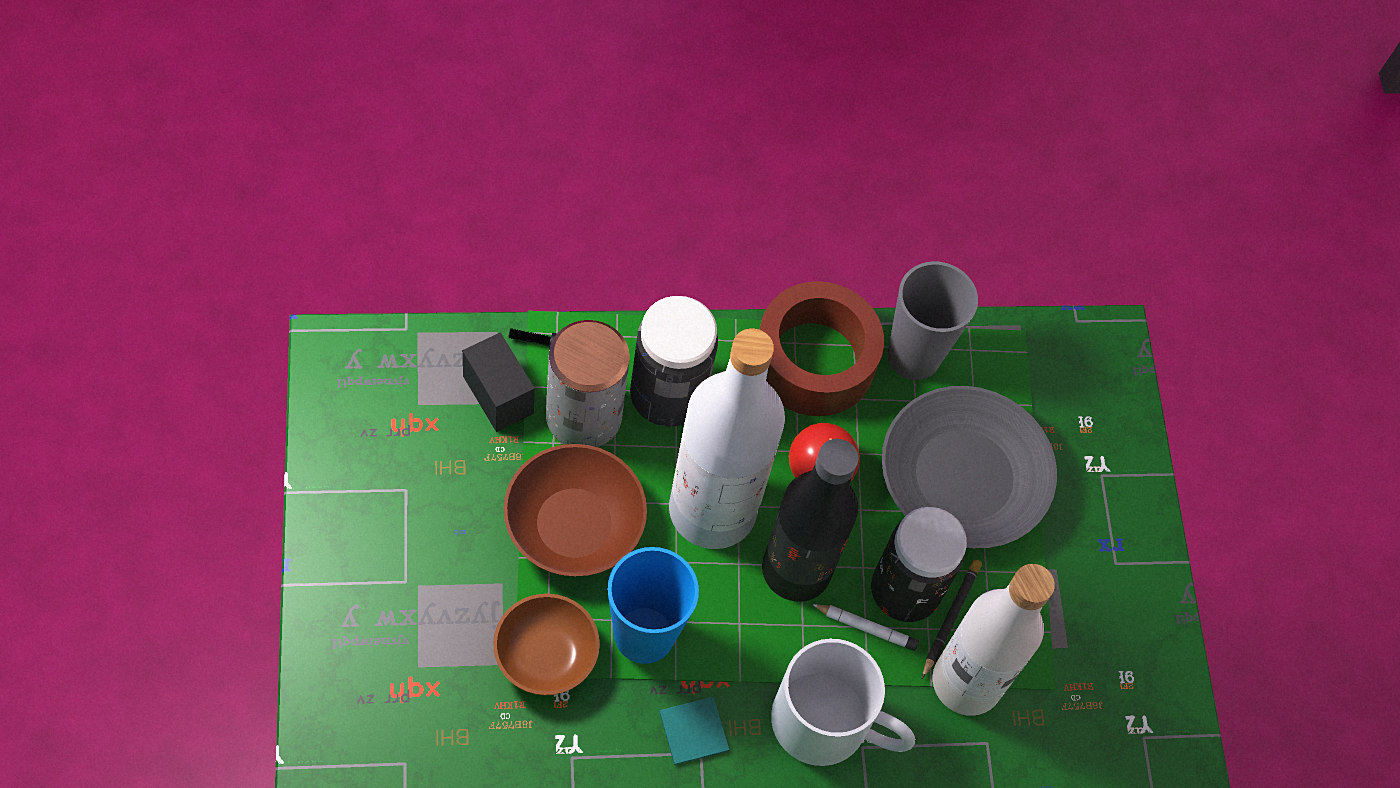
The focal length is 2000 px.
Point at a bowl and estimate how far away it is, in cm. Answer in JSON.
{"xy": [546, 644], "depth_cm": 164.4}
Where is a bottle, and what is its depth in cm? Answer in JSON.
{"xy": [993, 643], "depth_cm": 152.0}
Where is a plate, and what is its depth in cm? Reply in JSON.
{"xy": [971, 462], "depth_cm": 175.2}
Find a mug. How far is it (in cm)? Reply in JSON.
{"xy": [833, 703], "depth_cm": 164.4}
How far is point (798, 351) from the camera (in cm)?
178.9
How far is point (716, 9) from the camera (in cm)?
305.3
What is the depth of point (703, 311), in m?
1.655
